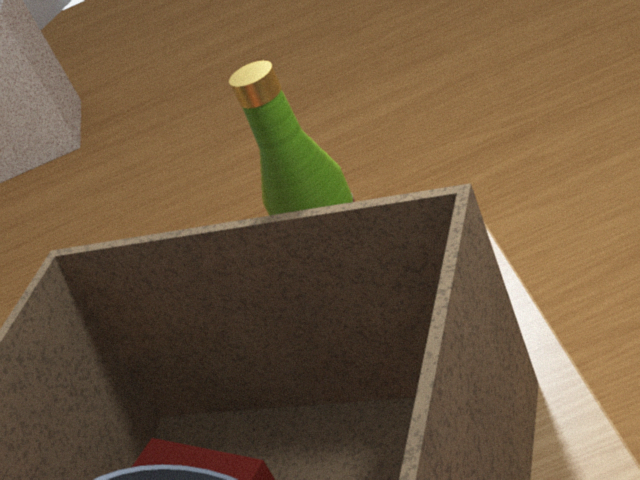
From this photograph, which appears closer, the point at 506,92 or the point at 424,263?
the point at 424,263

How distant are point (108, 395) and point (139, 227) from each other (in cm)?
225.1

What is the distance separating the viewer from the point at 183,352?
72.3cm

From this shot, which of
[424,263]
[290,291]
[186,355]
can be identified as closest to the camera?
[424,263]

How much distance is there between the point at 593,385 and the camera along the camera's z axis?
6.116ft

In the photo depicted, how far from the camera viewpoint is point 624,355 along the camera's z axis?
6.212 ft

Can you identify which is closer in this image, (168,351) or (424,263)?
(424,263)

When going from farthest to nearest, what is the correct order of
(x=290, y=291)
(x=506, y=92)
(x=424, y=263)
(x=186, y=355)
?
(x=506, y=92) > (x=186, y=355) > (x=290, y=291) > (x=424, y=263)

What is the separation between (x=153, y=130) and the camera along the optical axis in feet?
11.208

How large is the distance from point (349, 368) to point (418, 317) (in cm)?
7.5

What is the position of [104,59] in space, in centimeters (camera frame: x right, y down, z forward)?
(-88.4, -74.0, 411.5)

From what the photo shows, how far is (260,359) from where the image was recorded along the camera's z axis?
0.708 m

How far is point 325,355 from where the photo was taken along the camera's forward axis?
690 mm

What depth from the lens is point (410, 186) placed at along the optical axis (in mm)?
2592

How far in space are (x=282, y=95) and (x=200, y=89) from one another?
9.642 feet

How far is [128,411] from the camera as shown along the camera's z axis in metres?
0.740

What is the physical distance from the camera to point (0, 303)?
288.4cm

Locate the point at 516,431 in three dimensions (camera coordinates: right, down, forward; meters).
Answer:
(0.117, 0.114, 0.597)

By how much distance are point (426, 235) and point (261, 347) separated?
164 millimetres

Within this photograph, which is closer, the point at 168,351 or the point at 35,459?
the point at 35,459

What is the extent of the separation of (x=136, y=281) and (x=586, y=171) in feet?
6.104

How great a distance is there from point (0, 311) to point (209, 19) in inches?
66.07

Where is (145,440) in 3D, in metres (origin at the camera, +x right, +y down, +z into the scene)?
(-0.131, 0.151, 0.755)
